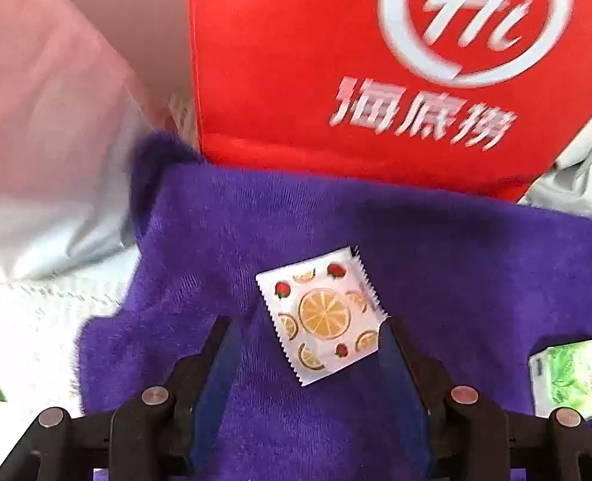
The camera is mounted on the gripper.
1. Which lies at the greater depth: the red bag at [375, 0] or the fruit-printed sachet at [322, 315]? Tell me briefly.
I think the fruit-printed sachet.
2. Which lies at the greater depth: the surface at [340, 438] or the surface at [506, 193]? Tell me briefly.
I think the surface at [506, 193].
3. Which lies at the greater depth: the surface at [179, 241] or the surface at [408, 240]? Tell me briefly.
I think the surface at [408, 240].
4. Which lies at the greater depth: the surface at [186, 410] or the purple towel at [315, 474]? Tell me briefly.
I think the purple towel at [315, 474].
